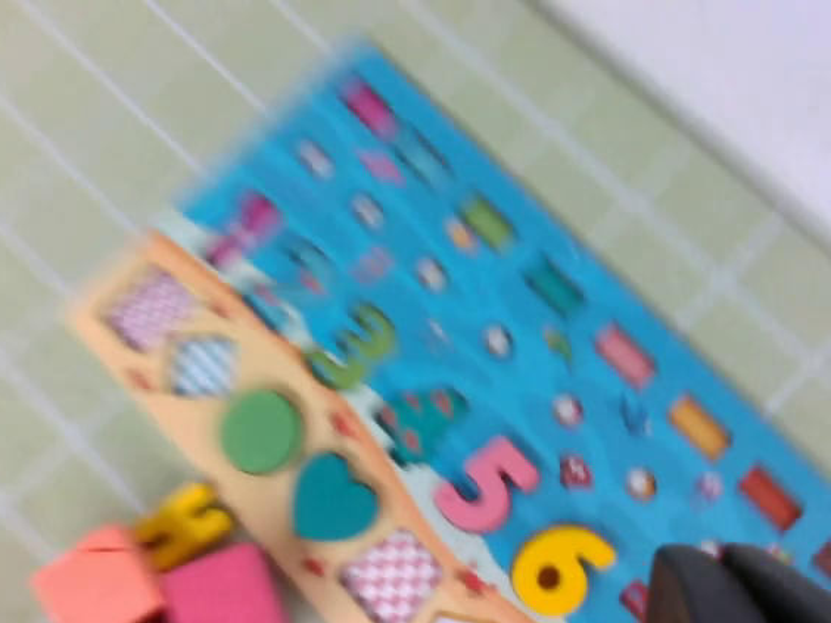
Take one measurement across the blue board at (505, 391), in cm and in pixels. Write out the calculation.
True span ≈ 11.4 cm
Opposite edges: (433, 467), (617, 277)
Span in pixels = sqrt((617 - 433)^2 + (467 - 277)^2) = 264 px
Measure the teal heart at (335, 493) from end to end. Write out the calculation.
True span ≈ 3.5 cm
Opposite edges: (335, 454), (335, 539)
Span in pixels = 539 - 454 = 85 px
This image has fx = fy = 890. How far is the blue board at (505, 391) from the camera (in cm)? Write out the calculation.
Depth = focal length * true span / span in pixels = 890 * 11.4 / 264 = 38.4 cm
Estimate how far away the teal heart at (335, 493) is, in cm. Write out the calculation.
Depth = focal length * true span / span in pixels = 890 * 3.5 / 85 = 36.6 cm
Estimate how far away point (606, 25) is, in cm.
39.4
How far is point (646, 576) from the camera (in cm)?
35.4
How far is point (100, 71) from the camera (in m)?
0.415
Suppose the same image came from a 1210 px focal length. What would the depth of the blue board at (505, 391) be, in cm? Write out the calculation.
Depth = focal length * true span / span in pixels = 1210 * 11.4 / 264 = 52.2 cm
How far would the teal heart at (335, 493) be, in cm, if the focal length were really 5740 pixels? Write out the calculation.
Depth = focal length * true span / span in pixels = 5740 * 3.5 / 85 = 236.4 cm
